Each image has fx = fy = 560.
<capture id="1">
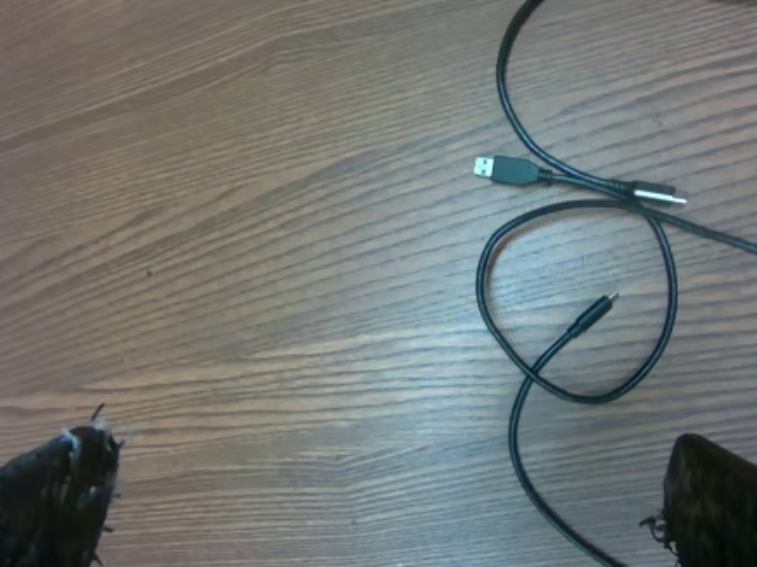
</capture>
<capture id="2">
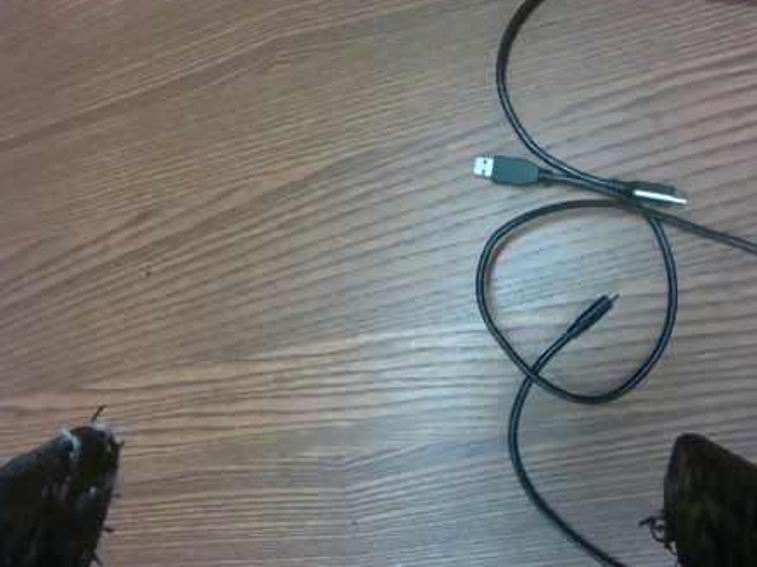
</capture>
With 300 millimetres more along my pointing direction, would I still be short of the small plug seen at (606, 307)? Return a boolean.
false
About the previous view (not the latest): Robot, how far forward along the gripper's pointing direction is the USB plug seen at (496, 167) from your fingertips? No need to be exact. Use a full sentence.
The gripper's remaining advance to be level with the USB plug seen at (496, 167) is 264 millimetres.
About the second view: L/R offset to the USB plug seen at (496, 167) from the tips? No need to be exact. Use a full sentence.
Centering the tool tip on the USB plug seen at (496, 167) calls for a sideways translation of 60 millimetres right.
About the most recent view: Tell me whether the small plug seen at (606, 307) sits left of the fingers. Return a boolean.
false
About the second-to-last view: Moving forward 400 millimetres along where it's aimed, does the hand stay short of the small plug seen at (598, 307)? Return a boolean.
false
